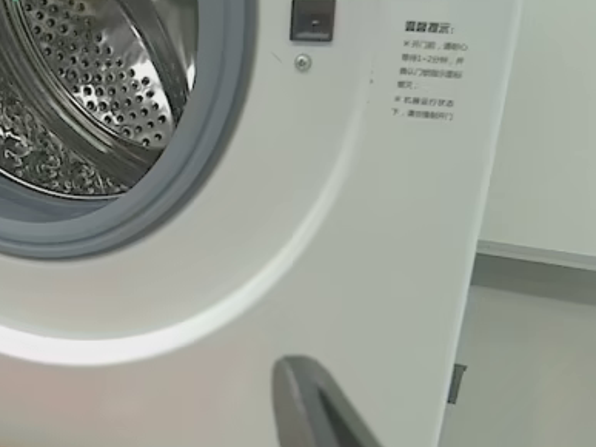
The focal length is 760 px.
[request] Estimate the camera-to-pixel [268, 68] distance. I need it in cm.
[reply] From the lens, pixel [268, 68] is about 43.1 centimetres away.
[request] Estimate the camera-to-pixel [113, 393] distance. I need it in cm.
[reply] From the lens, pixel [113, 393] is about 50.9 centimetres away.
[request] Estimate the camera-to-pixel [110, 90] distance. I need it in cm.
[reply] From the lens, pixel [110, 90] is about 85.8 centimetres away.
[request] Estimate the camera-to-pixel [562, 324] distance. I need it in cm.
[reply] From the lens, pixel [562, 324] is about 104.5 centimetres away.
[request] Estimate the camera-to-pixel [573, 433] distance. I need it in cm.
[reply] From the lens, pixel [573, 433] is about 84.4 centimetres away.
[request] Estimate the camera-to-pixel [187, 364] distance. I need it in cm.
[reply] From the lens, pixel [187, 364] is about 48.6 centimetres away.
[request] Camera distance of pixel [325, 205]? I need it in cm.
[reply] Measured from the camera, pixel [325, 205] is 43.0 centimetres away.
